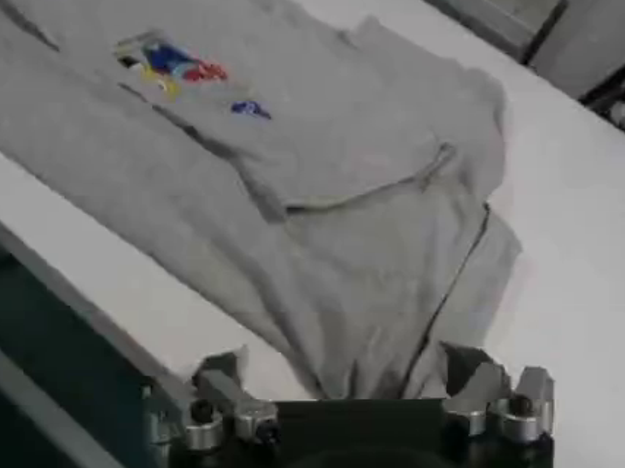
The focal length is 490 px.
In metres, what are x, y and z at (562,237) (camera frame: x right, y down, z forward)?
(0.211, 0.003, 0.398)

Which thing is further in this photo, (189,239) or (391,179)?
(391,179)

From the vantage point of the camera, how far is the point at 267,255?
286mm

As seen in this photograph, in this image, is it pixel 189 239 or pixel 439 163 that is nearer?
pixel 189 239

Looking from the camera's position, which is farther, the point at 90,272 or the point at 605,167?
the point at 605,167

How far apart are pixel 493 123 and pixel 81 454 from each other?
785mm

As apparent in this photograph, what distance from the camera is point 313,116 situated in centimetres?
39.7

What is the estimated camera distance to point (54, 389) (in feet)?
2.751

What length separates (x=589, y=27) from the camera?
1216 mm

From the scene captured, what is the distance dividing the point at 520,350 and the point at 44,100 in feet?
1.121

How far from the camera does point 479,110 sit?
0.479m

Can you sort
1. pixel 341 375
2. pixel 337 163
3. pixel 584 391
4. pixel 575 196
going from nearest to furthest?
pixel 341 375 < pixel 584 391 < pixel 337 163 < pixel 575 196

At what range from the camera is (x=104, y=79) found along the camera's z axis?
348 mm

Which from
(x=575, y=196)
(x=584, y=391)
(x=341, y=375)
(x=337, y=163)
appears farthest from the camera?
(x=575, y=196)

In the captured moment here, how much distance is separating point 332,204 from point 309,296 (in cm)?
7.7

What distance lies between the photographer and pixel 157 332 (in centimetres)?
25.0

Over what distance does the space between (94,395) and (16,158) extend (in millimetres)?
683

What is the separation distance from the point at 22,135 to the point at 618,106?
106.8cm

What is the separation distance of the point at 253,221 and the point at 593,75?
51.35 inches

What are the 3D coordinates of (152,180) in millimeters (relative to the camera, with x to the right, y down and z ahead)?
(-96, -32, 300)

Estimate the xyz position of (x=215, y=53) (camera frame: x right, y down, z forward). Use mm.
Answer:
(-80, -150, 414)

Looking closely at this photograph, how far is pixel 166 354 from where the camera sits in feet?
0.801

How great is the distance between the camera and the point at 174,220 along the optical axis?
0.288 m
